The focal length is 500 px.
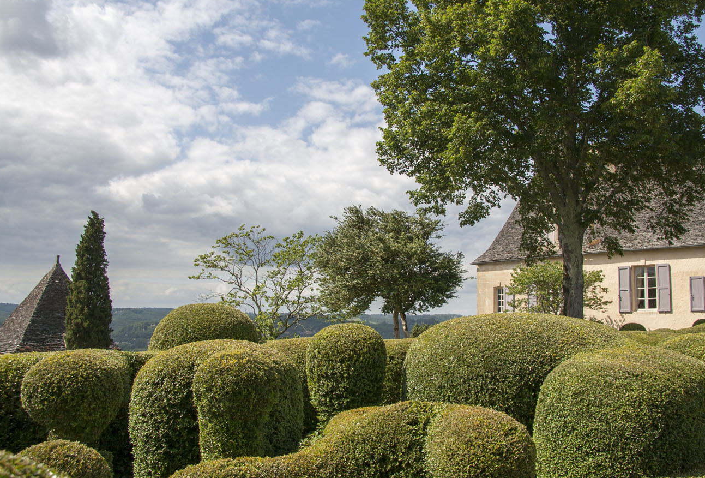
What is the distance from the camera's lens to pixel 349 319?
77.4 feet

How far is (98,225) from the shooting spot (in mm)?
20552

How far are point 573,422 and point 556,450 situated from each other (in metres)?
0.37

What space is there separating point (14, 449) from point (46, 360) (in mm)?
1373

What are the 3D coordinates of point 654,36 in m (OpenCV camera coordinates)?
(8.12, -5.44, 13.06)

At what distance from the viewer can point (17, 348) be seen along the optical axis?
17.8 metres

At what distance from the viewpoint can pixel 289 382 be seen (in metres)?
6.47

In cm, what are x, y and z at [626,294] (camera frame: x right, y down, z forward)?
(1212, 247, 2162)

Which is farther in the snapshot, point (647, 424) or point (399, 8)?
point (399, 8)

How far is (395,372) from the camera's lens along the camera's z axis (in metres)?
7.46

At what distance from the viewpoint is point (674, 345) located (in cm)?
665

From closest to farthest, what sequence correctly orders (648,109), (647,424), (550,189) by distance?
(647,424)
(648,109)
(550,189)

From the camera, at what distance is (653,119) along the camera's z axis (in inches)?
470

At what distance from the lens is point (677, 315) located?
20051 millimetres

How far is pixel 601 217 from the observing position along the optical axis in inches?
590

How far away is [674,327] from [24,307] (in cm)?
2607

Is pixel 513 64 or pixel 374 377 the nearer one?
pixel 374 377

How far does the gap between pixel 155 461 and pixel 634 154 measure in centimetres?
1418

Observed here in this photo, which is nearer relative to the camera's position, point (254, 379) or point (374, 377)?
point (254, 379)

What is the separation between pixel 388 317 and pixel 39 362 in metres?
25.8

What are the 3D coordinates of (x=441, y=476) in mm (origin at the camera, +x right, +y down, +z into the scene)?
(817, 2155, 4543)

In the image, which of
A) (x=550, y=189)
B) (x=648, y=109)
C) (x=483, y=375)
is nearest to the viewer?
(x=483, y=375)

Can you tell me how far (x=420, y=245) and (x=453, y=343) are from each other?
20.1 metres
